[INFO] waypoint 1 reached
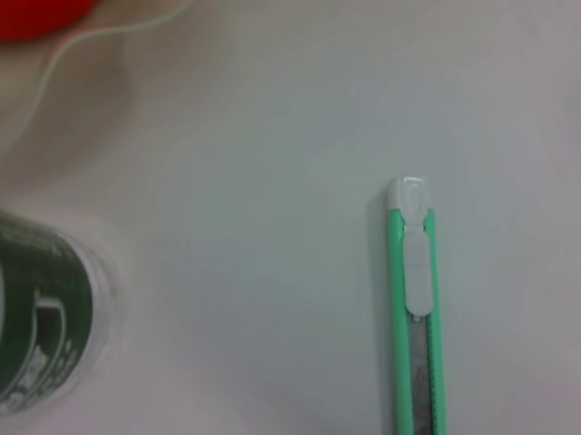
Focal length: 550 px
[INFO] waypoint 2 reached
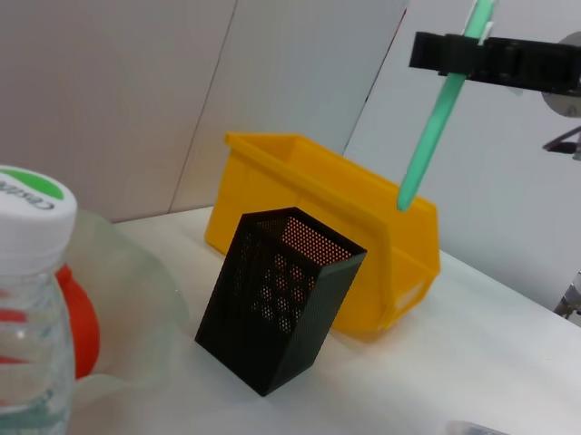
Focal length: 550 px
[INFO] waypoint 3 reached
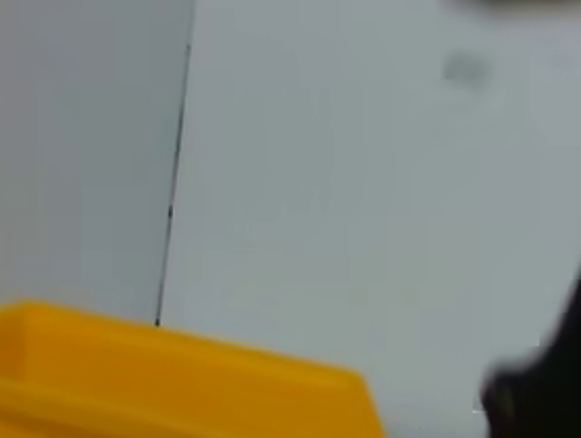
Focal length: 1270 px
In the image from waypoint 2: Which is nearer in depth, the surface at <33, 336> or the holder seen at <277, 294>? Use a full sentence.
Between the surface at <33, 336> and the holder seen at <277, 294>, the one that comes first in depth is the surface at <33, 336>.
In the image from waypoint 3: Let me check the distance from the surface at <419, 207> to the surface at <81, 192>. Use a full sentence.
Measured in 3D, the distance from the surface at <419, 207> to the surface at <81, 192> is 24.0 centimetres.
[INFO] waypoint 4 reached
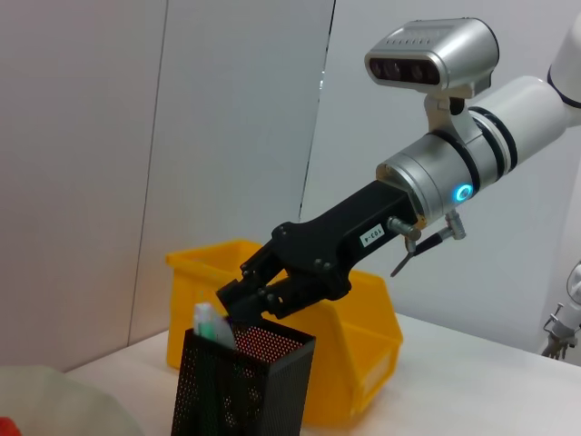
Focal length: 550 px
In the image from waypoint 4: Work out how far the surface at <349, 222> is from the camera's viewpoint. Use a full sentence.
Along the camera's viewing axis, the surface at <349, 222> is 37.4 centimetres out.
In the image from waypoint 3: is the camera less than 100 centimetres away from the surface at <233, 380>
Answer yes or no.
yes
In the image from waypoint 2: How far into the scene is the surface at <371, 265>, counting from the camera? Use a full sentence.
The distance from the camera to the surface at <371, 265> is 47.2 centimetres.
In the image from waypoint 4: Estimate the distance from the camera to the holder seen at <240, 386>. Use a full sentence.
The distance between the lens and the holder seen at <240, 386> is 37.0 centimetres.
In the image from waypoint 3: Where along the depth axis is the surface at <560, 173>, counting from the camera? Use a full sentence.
From the lens, the surface at <560, 173> is about 86.6 centimetres away.
